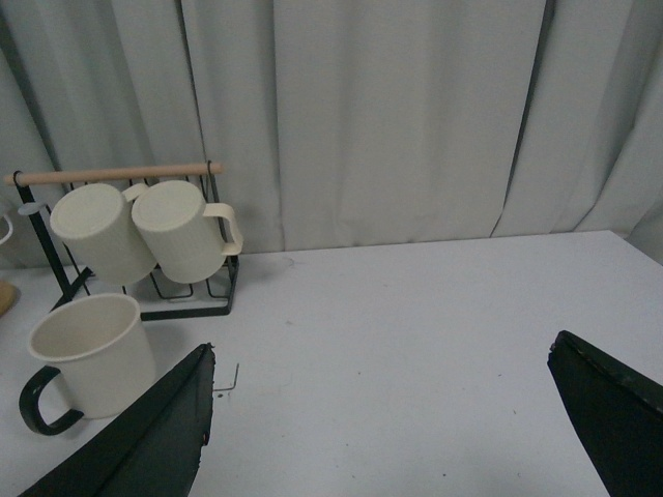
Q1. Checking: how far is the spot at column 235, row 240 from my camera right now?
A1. Approximately 48.4 cm.

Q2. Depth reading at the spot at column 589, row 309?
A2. Approximately 53.2 cm.

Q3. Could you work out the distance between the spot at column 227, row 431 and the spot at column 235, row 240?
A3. Approximately 20.8 cm.

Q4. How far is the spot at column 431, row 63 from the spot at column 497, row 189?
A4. Approximately 21.8 cm.

